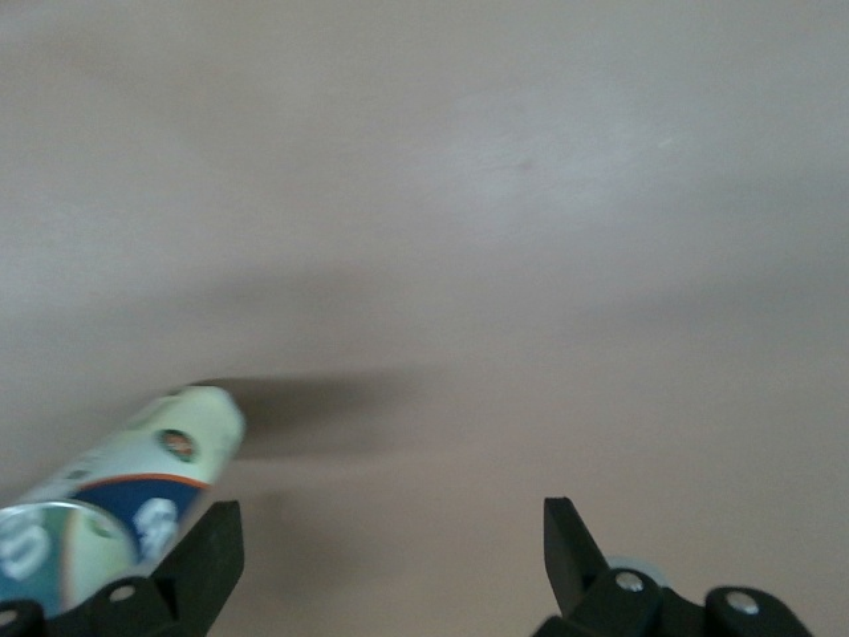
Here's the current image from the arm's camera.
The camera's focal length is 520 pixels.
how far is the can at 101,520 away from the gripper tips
7.1 inches
